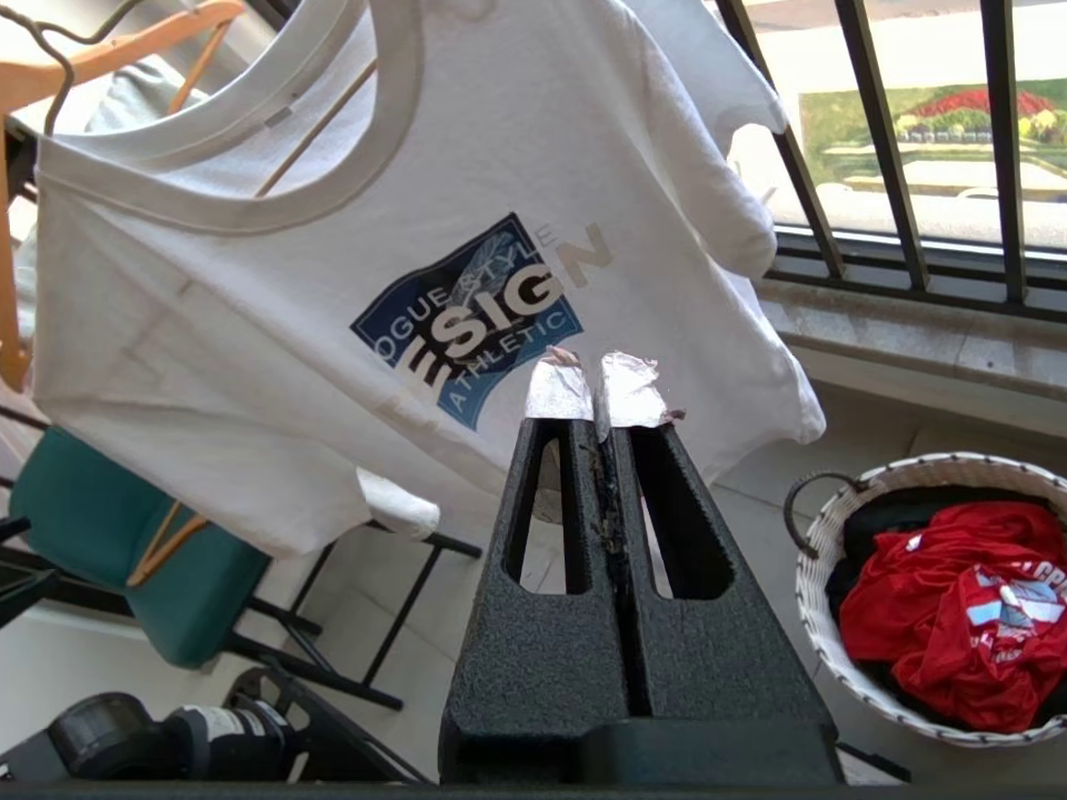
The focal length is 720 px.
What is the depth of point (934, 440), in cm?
126.1
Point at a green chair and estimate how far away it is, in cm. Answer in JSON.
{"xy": [127, 557], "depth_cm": 133.2}
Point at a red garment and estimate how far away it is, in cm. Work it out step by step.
Pixel: (969, 610)
Edges: (921, 700), (1043, 508)
Size in the image = sqrt((1043 - 921)^2 + (700 - 508)^2) = 227 px
Real size: about 28.5 cm
Depth = focal length * real size / size in the image = 720 * 28.5 / 227 = 90.4 cm
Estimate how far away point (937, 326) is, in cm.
107.6
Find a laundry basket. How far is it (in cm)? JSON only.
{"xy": [814, 621], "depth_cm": 97.0}
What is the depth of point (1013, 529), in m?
0.885
